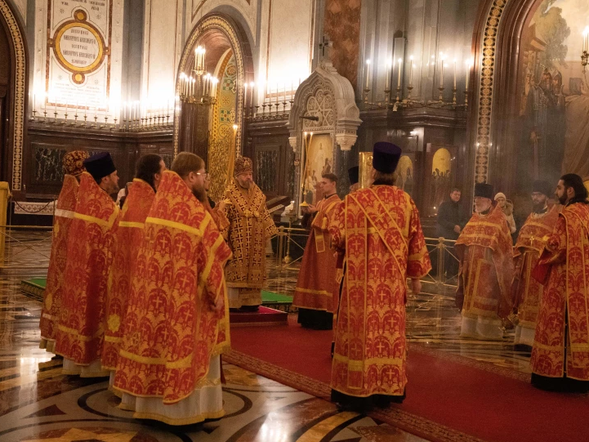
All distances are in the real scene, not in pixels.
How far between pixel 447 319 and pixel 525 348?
66.1 inches

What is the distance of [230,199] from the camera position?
8.50 meters

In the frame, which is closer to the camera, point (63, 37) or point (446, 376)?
point (446, 376)

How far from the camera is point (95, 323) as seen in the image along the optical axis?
578cm

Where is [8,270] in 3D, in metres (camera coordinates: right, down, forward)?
(-4.43, 0.77, 12.38)

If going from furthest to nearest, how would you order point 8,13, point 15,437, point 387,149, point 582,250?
point 8,13, point 582,250, point 387,149, point 15,437

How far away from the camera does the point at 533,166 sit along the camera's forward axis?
1362cm

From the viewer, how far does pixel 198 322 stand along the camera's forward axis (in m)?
4.57

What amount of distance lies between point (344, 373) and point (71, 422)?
1722 millimetres

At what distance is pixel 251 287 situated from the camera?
8.53 metres

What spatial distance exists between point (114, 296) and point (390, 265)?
1.80 metres

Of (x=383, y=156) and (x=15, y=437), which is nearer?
(x=15, y=437)

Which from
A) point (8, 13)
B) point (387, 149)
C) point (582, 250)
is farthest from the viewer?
point (8, 13)

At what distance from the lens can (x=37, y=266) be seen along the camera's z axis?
13.0m

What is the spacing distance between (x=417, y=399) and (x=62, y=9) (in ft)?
65.9

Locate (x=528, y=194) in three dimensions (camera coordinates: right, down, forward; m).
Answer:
(4.00, -0.45, 13.59)

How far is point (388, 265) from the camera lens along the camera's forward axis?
520 centimetres

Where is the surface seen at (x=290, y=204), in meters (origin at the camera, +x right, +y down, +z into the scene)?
(-0.08, -0.34, 16.60)

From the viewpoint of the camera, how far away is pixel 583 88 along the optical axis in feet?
43.5

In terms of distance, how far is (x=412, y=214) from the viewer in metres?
5.33

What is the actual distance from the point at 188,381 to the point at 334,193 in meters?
3.54

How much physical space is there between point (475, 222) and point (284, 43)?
1044 centimetres

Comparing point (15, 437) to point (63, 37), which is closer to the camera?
point (15, 437)
